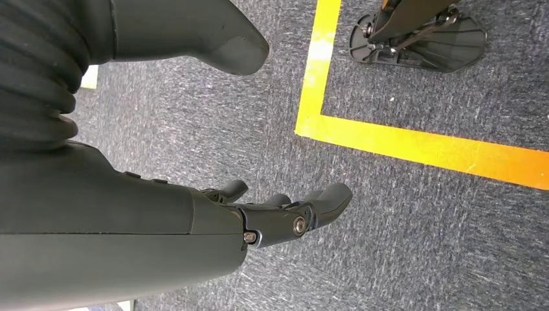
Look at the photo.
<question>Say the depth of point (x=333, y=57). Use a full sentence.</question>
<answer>The distance between the lens and point (x=333, y=57) is 58.1 cm.</answer>
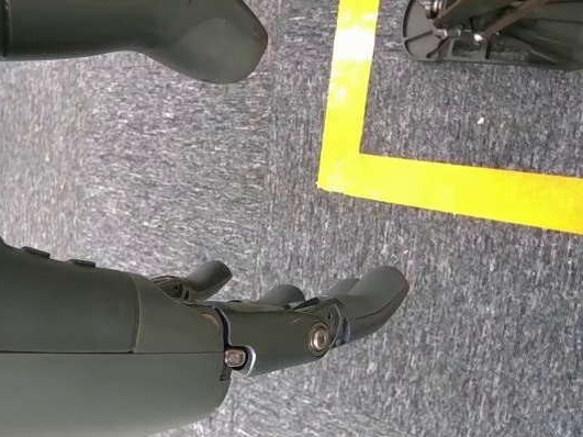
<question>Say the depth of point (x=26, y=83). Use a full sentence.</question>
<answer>The distance between the lens and point (x=26, y=83) is 103.0 cm.</answer>
